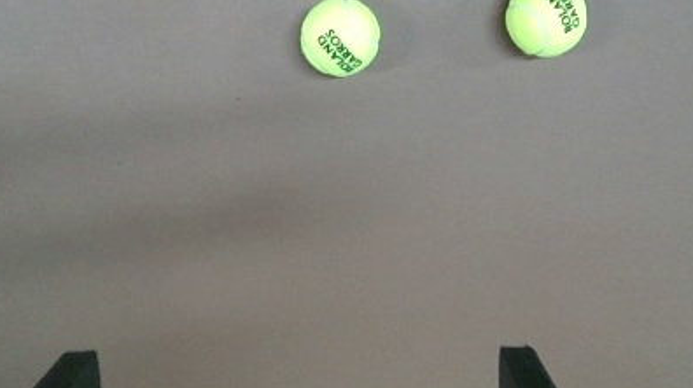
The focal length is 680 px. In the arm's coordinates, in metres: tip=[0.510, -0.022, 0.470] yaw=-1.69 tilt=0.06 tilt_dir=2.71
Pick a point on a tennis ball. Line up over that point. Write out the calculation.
Tennis ball: pixel (338, 25)
Spot straight below the gripper: (337, 89)
Gap right in the image ~ 0.003 m
Gap up in the image ~ 0.063 m
Image right, in the arm's axes = (cos(yaw), sin(yaw)) = (cos(-1.69), sin(-1.69)) = (-0.119, -0.993)
Image up, in the arm's axes = (-sin(yaw), cos(yaw)) = (0.993, -0.119)
Move = gap right * image right + gap up * image up = 0.003 * (-0.119, -0.993) + 0.063 * (0.993, -0.119) = (0.062, -0.010) m
Target = tip + move = (0.510, -0.022) + (0.062, -0.010) = (0.572, -0.032) m
Length of the move = sqrt(0.062**2 + (-0.010)**2) = 0.063 m
Lined up before moving (within 0.02 m)? 0.063 >= 0.02, so no
